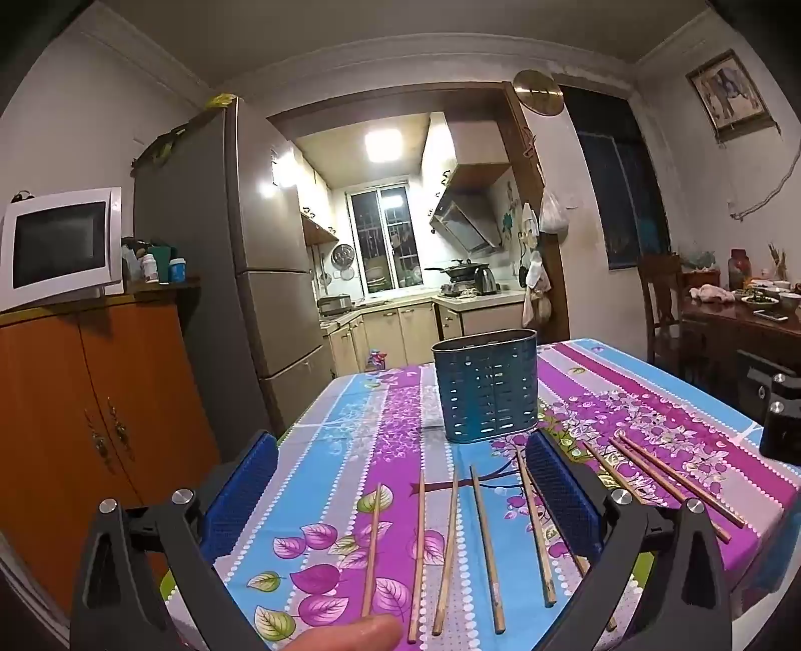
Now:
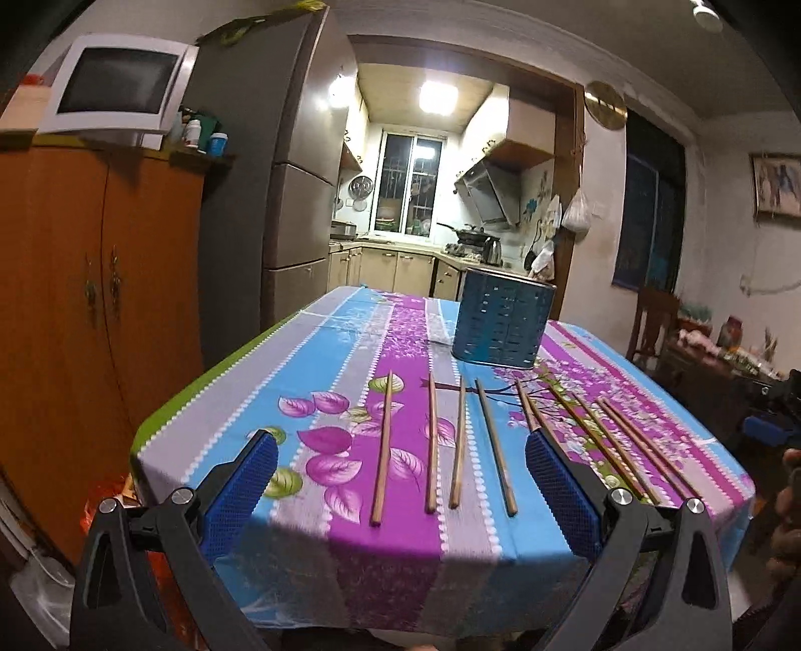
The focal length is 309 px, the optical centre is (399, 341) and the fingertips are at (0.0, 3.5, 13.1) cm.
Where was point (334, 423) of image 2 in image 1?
[323, 560]
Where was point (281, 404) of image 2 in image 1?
[275, 546]
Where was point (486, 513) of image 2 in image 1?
[472, 634]
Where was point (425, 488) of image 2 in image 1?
[409, 618]
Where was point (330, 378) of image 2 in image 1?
[320, 507]
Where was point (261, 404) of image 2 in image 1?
[257, 549]
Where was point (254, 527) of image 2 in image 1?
out of view
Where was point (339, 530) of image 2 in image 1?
out of view
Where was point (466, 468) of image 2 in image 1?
[453, 587]
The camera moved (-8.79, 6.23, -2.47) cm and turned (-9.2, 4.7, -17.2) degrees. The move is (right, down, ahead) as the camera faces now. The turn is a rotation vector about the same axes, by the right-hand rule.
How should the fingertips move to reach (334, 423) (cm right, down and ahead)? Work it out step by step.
Match in image 1: (323, 560)
Lens distortion: too large to triangulate
Estimated depth ≈ 28.8 cm
Right of the camera ≈ -6.3 cm
Down from the camera ≈ 8.0 cm
From the fingertips = (right, down, depth) - fingertips = (-6.3, 8.0, 28.8) - (0.0, 3.5, 13.1) = (-6.3, 4.5, 15.7) cm
Is that point where the fingertips would close? no
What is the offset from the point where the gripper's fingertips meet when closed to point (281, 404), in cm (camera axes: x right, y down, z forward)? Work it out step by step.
Match in image 1: (275, 546)
Lens distortion: too large to triangulate
Estimated depth ≈ 30.2 cm
Right of the camera ≈ -12.4 cm
Down from the camera ≈ 6.6 cm
From the fingertips = (right, down, depth) - fingertips = (-12.4, 6.6, 30.2) - (0.0, 3.5, 13.1) = (-12.4, 3.1, 17.1) cm
Is that point where the fingertips would close? no
